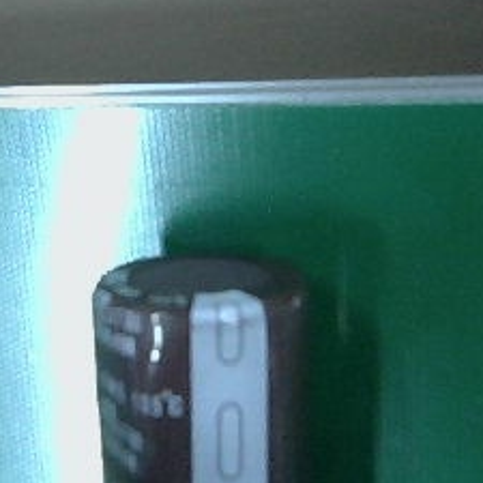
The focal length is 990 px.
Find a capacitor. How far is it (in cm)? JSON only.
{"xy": [196, 335], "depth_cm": 12.9}
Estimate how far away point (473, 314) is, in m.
0.144
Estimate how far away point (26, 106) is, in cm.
15.7
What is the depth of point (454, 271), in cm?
14.3
